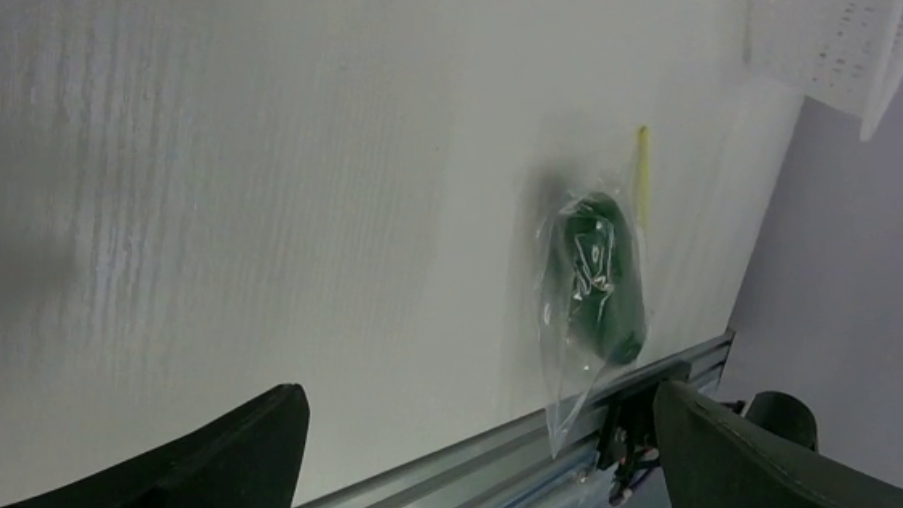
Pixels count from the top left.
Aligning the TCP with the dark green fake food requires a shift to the right.
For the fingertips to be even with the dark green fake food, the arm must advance 15.6 centimeters.
